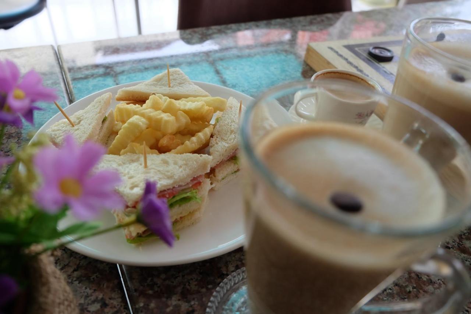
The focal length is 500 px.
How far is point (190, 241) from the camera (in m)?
0.47
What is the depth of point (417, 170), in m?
0.34
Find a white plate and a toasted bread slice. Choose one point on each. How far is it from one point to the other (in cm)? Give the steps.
White plate: at (191, 238), depth ≈ 47.3 cm
Toasted bread slice: at (154, 171), depth ≈ 50.7 cm
Gap in the image plane ≈ 7.4 cm
Depth gap = 50.7 - 47.3 = 3.4 cm
Distance = sqrt(gap in the image plane^2 + depth gap^2) = sqrt(7.4^2 + 3.4^2) = 8.1 cm
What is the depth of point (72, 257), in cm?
44.7
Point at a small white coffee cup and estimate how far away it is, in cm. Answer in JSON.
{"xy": [336, 101], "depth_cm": 44.0}
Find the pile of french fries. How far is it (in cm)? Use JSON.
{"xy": [164, 125], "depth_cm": 54.0}
